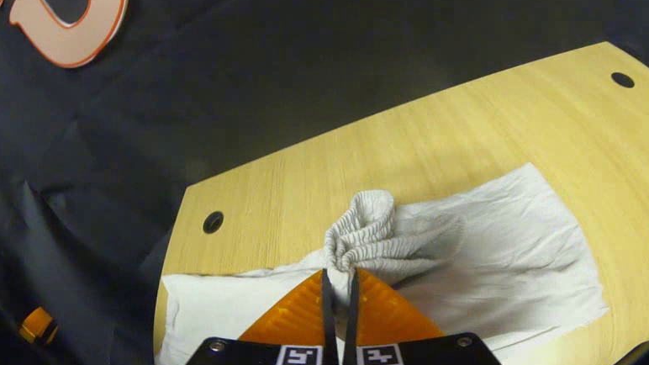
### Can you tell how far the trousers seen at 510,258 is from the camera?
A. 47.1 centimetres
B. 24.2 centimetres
B.

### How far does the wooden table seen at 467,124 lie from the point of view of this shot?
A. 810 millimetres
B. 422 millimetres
B.

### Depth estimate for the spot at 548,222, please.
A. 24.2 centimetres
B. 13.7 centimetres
A.

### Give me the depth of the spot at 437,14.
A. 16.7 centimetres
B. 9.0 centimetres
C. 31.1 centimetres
C.

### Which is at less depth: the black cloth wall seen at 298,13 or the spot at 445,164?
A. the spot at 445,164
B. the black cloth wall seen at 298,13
B.

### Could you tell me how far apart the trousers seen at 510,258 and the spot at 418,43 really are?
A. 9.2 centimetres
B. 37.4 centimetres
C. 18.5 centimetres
B.

